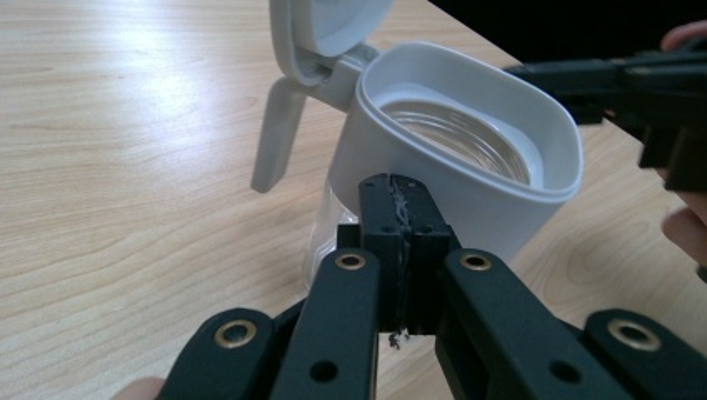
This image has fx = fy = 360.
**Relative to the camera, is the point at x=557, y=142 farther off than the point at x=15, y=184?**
No.

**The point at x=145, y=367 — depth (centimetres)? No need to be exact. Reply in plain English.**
Depth: 13 centimetres.

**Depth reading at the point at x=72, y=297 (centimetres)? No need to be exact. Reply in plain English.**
14 centimetres or so.

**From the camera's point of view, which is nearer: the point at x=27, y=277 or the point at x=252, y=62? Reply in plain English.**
It looks like the point at x=27, y=277 is nearer.

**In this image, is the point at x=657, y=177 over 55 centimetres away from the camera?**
No.

